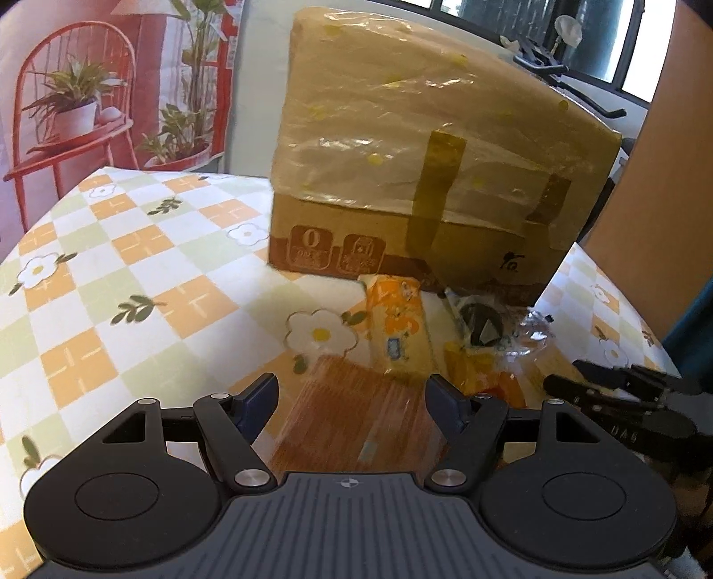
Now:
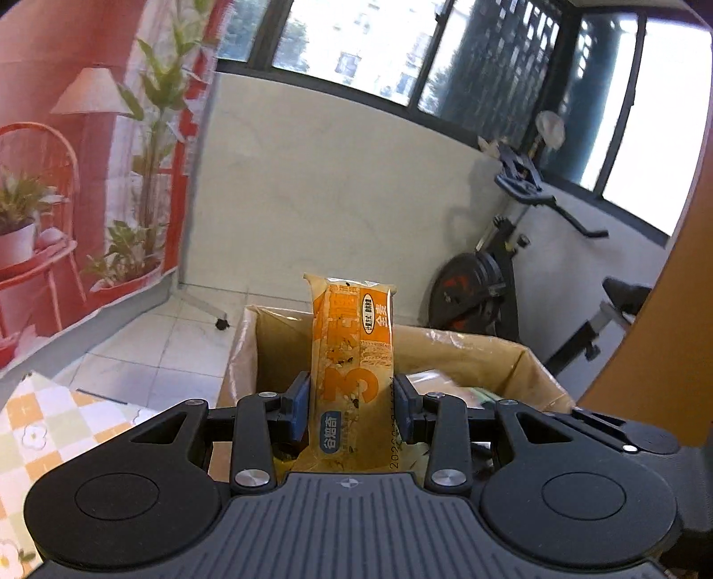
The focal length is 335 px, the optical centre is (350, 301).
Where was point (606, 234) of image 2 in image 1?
[624, 113]
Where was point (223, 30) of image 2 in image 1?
out of view
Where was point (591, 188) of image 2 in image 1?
[609, 80]
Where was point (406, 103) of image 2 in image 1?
[428, 6]
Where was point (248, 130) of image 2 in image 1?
[284, 31]
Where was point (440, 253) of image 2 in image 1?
hidden
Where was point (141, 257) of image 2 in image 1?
[191, 138]
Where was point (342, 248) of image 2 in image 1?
hidden
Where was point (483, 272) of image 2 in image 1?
hidden
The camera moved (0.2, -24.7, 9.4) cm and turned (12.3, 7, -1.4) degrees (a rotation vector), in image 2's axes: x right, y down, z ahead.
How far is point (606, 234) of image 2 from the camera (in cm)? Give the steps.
In image 1: (624, 113)
Lens distortion: too large to triangulate
Depth by eye ≈ 93.8 cm
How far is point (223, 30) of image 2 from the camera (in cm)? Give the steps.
In image 1: out of view, so can't triangulate
Depth by eye ≈ 79.6 cm
